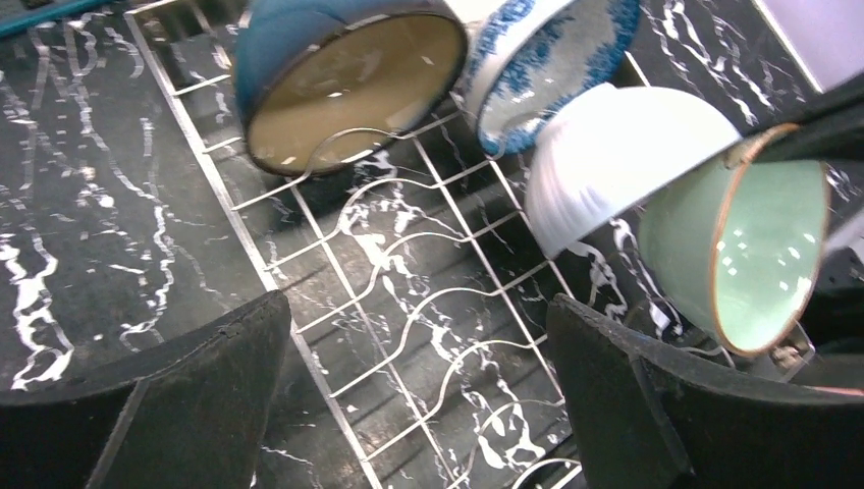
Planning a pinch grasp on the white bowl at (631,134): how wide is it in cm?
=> 10.2 centimeters
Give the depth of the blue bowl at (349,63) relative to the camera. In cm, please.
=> 23.5 centimeters
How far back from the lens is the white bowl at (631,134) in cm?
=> 21.8 centimeters
